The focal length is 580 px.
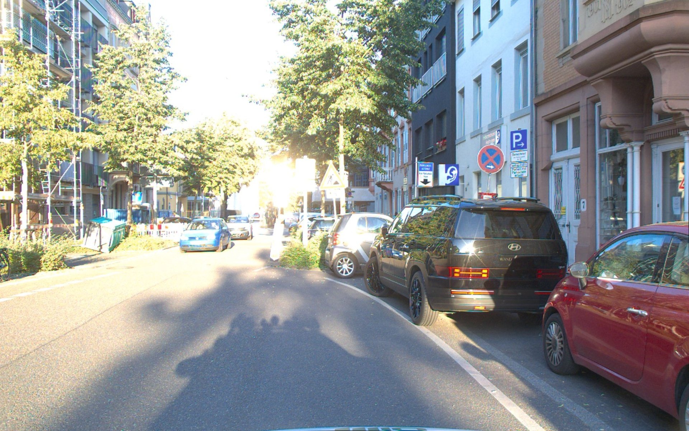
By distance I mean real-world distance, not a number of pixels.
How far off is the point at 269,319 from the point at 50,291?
229 inches

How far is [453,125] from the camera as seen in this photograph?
2468 cm

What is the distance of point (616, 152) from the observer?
1360 centimetres

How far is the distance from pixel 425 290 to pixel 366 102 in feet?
35.7

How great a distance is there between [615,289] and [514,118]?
45.8 feet

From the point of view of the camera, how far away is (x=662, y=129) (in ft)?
34.3

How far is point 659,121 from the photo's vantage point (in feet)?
35.6

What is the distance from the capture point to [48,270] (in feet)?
53.1

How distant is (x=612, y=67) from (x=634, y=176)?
2.10 metres

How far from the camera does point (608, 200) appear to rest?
13.3 m

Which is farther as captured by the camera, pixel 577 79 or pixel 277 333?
pixel 577 79

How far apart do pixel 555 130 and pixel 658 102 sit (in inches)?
252

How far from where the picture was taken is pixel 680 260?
13.7 feet

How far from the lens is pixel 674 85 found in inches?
365

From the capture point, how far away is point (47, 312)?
8973 millimetres

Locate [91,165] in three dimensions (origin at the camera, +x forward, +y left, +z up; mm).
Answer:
(36811, 16449, 2845)

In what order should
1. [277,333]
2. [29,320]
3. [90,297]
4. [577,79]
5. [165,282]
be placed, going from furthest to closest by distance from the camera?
[577,79], [165,282], [90,297], [29,320], [277,333]

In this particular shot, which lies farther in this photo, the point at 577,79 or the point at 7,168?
the point at 7,168

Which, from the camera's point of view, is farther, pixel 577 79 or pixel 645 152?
pixel 577 79

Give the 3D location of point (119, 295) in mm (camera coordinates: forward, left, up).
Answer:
(10884, 4335, -1489)

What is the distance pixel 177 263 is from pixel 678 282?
1660cm

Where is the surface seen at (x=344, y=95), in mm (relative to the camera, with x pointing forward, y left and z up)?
(18716, 182, 3589)

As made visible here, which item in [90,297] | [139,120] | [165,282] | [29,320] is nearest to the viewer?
[29,320]
